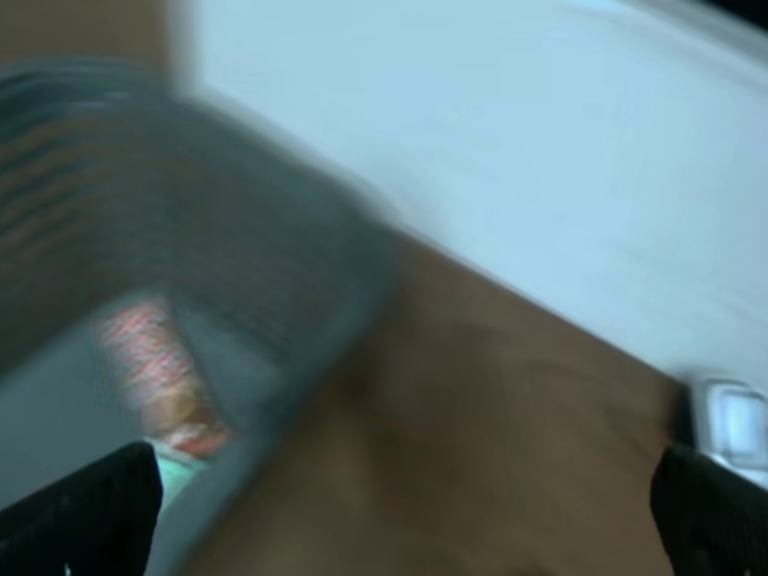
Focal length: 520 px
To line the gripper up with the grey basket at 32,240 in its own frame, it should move 29.2 cm left and 7.2 cm down.
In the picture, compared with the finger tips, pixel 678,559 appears lower.
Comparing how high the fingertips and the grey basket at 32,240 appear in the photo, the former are lower.
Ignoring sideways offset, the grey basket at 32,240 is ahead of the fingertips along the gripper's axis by 31.0 cm.
